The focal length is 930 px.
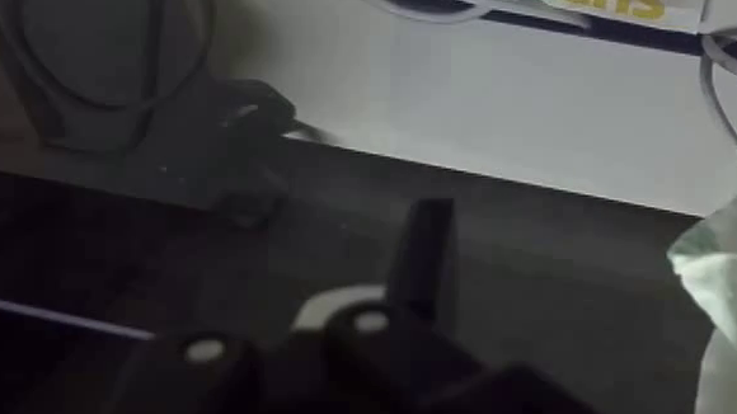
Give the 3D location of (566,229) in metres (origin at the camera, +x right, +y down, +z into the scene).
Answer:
(0.148, 0.017, 0.690)

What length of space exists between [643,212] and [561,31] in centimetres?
17.3

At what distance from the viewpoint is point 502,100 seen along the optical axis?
2.220 feet

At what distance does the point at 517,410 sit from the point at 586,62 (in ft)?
1.845

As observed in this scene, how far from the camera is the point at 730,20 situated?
0.562 m

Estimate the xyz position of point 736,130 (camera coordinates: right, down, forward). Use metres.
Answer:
(0.257, -0.053, 0.621)

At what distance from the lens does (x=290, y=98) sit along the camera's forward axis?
29.33 inches

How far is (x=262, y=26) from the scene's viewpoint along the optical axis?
0.703 metres

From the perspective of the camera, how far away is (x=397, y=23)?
0.658 meters

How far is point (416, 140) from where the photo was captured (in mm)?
736

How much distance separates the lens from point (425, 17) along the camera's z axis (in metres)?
0.644

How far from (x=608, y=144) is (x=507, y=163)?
85 millimetres

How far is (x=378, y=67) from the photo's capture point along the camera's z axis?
0.694 m

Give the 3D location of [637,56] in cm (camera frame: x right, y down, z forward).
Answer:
(18.1, -10.1, 60.6)

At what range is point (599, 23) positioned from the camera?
59.6 cm
